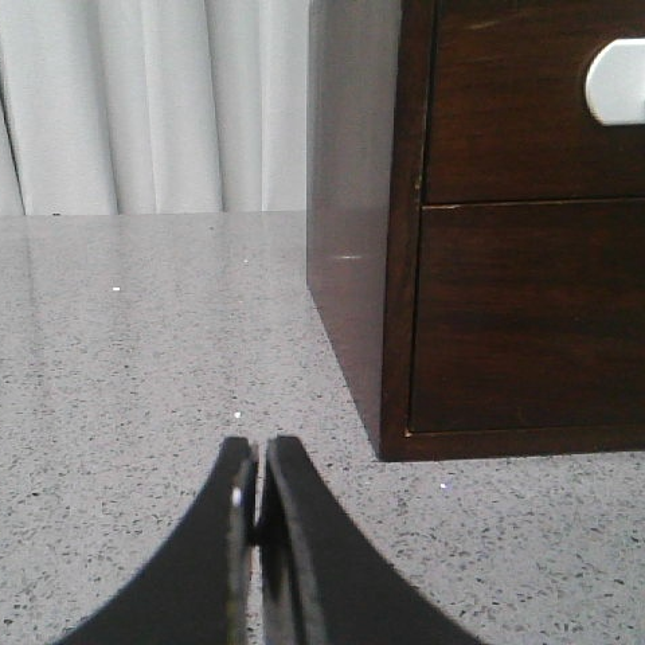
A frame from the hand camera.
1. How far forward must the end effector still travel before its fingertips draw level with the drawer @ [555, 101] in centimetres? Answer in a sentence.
The drawer @ [555, 101] is 15.7 cm ahead.
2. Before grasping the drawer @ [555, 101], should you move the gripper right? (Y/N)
Y
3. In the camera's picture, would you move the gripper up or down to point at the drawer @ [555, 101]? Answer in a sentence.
Go up.
